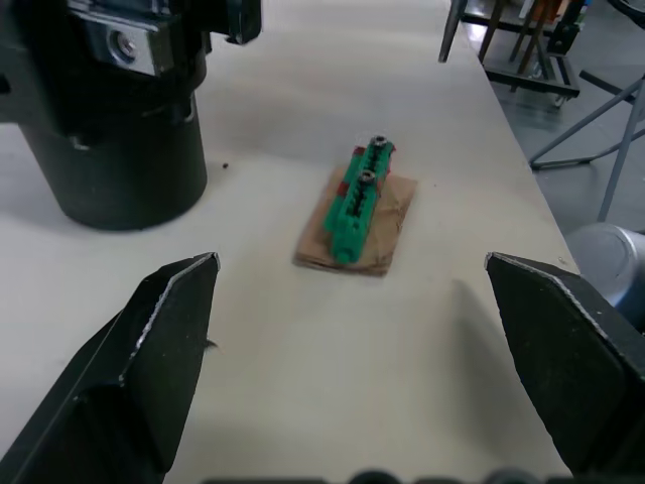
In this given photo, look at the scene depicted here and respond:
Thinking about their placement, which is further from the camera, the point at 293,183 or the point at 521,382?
the point at 293,183

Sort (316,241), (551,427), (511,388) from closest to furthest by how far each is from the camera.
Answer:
(551,427), (511,388), (316,241)

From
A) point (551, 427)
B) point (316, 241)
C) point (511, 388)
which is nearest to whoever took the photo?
point (551, 427)

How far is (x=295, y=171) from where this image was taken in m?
0.151

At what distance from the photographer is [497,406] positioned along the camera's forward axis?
0.298ft

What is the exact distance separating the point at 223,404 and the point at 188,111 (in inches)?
2.97

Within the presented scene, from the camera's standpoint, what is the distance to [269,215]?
13.3cm

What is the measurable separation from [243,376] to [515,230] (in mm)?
101

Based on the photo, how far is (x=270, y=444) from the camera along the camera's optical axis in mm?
82

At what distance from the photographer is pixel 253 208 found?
0.442 feet

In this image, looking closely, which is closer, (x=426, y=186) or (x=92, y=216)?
(x=92, y=216)

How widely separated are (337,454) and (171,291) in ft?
0.154

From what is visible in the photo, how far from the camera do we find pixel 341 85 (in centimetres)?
20.7

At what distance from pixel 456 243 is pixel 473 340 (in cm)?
3.6

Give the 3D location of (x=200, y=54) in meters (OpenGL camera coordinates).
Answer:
(-0.032, 0.048, -0.103)

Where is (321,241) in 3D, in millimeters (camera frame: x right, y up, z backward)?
(0, -1, -123)

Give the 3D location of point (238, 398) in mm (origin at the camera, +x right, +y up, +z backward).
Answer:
(-19, -35, -88)

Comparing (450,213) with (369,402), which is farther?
(450,213)

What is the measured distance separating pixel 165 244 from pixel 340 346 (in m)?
0.061

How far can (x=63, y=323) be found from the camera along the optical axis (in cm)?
9.7

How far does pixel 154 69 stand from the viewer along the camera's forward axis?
79 mm

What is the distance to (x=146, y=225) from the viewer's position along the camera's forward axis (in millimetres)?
122
